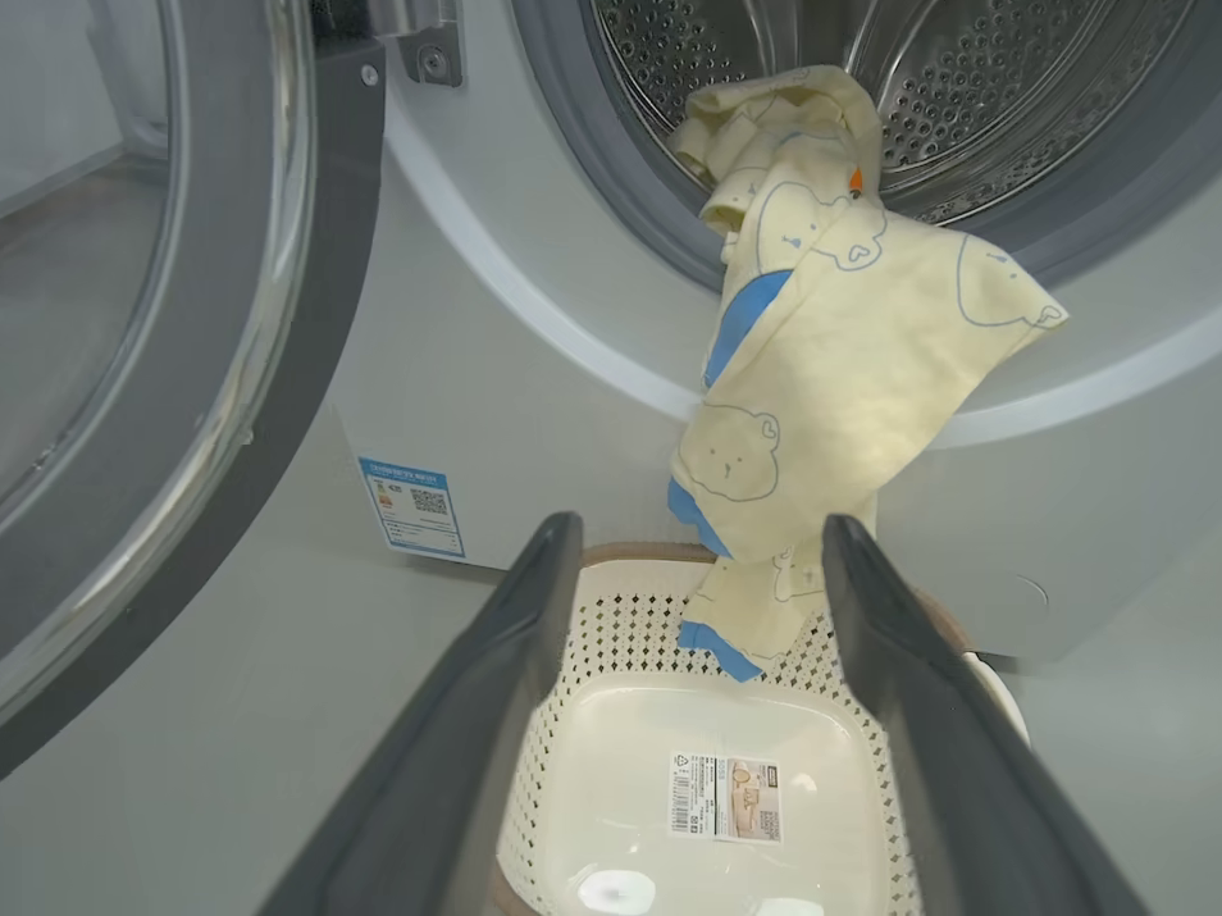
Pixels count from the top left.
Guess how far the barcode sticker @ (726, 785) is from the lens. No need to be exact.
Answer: 45 cm.
